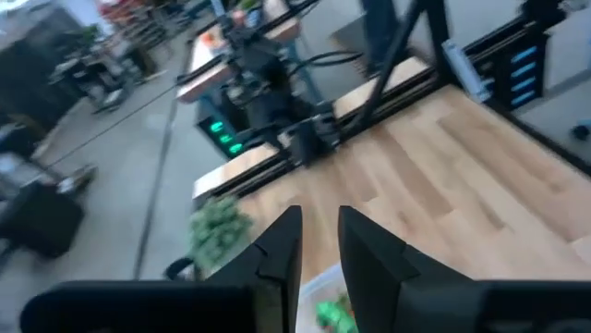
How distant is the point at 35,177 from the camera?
143.41 inches

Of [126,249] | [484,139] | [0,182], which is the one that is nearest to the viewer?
[484,139]

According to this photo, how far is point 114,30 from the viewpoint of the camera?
15.860ft

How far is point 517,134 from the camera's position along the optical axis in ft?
1.88

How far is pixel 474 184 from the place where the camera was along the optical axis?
1.805ft

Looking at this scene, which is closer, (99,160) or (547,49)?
(547,49)

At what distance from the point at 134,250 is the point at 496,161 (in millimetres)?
2643

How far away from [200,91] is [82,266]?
6.940ft

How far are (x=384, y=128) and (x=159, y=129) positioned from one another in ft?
12.78

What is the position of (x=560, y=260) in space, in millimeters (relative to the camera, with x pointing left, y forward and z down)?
(-375, 421, 129)

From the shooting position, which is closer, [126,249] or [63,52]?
[126,249]

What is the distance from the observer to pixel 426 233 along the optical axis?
0.53 meters

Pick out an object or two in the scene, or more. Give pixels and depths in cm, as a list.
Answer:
- plant (220, 225): 60.9 cm

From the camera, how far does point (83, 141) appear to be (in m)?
5.00

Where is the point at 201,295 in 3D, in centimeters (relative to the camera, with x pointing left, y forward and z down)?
(1.1, 3.5, 1.5)

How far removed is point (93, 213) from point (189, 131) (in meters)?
1.37

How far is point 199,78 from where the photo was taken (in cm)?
176.1

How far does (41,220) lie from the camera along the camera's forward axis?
113.29 inches
